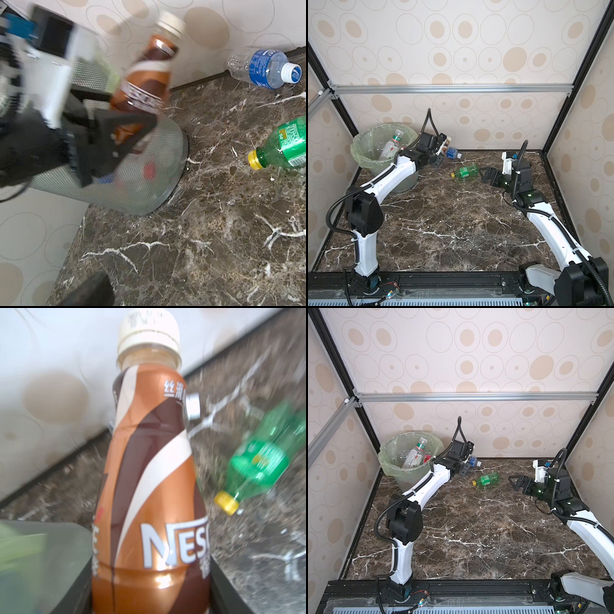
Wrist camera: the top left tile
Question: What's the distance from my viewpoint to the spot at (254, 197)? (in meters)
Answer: 0.395

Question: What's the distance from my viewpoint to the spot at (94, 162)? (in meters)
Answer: 0.298

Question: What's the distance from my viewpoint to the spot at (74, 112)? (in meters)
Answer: 0.291

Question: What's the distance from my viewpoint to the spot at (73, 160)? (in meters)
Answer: 0.291

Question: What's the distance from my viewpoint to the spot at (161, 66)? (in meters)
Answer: 0.313

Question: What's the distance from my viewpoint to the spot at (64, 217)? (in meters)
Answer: 0.857

